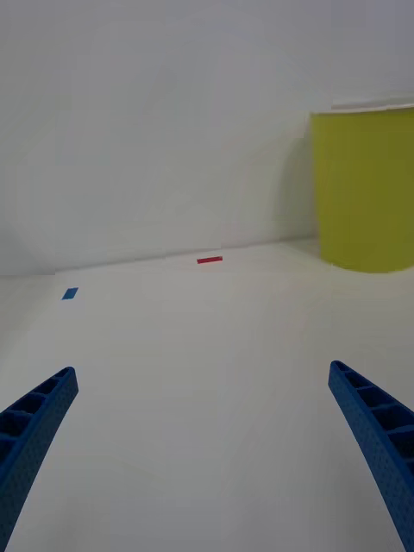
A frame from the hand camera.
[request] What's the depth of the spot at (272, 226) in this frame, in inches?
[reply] Approximately 25.3 inches
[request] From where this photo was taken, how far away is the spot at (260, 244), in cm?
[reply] Approximately 66.1 centimeters
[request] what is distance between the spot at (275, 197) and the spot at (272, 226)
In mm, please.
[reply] Approximately 55 millimeters
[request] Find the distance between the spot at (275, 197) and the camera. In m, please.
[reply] Approximately 0.617 meters
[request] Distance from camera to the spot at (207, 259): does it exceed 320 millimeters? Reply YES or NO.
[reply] YES
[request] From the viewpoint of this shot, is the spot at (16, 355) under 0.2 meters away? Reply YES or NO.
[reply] NO
